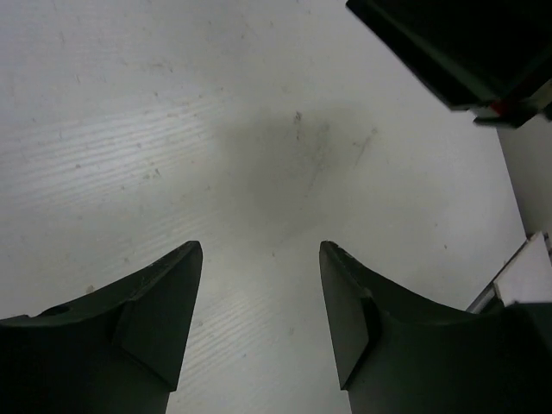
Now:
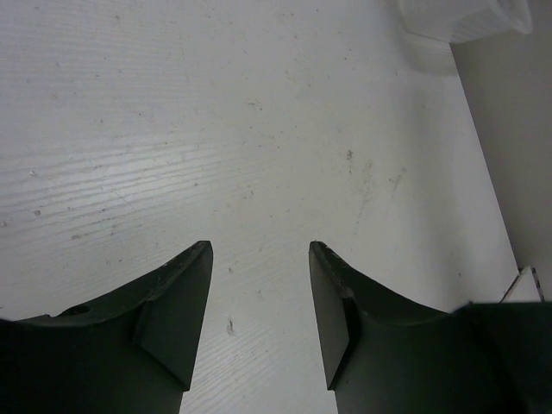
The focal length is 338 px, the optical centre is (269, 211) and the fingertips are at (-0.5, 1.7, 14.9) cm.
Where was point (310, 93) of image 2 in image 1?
[243, 47]
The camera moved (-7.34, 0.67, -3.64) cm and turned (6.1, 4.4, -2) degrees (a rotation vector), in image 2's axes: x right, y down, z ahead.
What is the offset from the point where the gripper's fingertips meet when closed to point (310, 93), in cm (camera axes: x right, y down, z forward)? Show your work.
In image 1: (243, 47)
Lens distortion: small
Without the rotation = (243, 47) rotated by (-6.1, -4.4, 2) degrees = (223, 87)
Disparity in x = 223 - 310 = -87 px
Pixels from centre = 223 - 269 = -46 px
Depth = (focal length · move right - pixels from centre · move ahead) / disparity = (338 · (-7.34) - (-46) · (-3.64)) / (-87) = (-2480.92 - 167.44) / (-87) = -2648.36 / (-87) = 30.4 cm
Right of the camera = (x - centre x) · depth / focal length = (310 - 269) · 30.4 / 338 = 3.7 cm
Down from the camera = (y - centre y) · depth / focal length = (93 - 211) · 30.4 / 338 = -10.6 cm
Offset = (right, down, depth) - fingertips = (3.7, -10.6, 30.4) - (-0.5, 1.7, 14.9) = (4.2, -12.3, 15.5) cm
Would closing now pinch that exact spot? no
